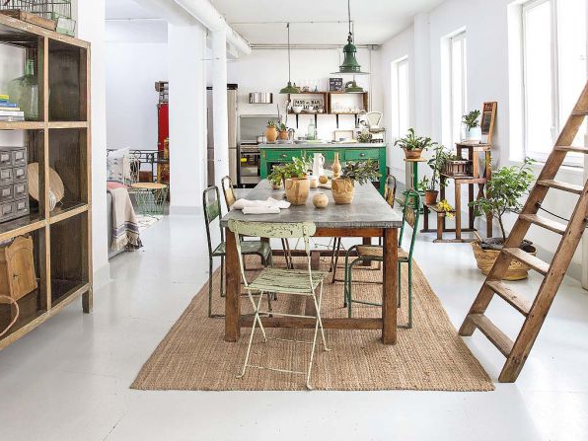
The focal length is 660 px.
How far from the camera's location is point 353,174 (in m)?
4.80

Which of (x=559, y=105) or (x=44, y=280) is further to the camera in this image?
(x=559, y=105)

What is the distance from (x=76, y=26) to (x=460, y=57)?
6786mm

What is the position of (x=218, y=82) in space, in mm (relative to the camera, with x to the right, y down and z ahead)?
(-1310, -2395, 11457)

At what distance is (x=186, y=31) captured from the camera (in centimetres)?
1088

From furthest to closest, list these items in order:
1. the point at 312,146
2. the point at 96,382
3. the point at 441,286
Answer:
the point at 312,146 → the point at 441,286 → the point at 96,382

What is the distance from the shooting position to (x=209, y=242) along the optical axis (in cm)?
502

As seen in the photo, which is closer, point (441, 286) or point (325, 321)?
point (325, 321)

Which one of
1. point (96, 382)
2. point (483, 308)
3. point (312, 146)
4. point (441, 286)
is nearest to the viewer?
point (96, 382)

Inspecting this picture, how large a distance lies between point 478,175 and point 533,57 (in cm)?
150

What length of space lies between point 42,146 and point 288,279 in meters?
1.86

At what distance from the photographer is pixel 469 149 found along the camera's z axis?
828cm

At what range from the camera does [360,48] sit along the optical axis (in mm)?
16733

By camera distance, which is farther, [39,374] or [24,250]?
[24,250]

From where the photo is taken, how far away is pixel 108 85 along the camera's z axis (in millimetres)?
15247

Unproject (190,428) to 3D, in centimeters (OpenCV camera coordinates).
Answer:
(-49, 99, 314)

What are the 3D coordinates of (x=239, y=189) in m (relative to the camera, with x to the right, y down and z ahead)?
(-1.30, -0.72, 15.68)

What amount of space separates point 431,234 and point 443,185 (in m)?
0.67

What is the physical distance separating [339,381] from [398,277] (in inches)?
62.4

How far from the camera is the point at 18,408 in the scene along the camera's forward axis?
132 inches

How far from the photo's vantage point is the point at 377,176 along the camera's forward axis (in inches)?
188

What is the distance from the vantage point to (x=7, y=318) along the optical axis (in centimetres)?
407

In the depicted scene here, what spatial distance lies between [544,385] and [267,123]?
12.3 metres
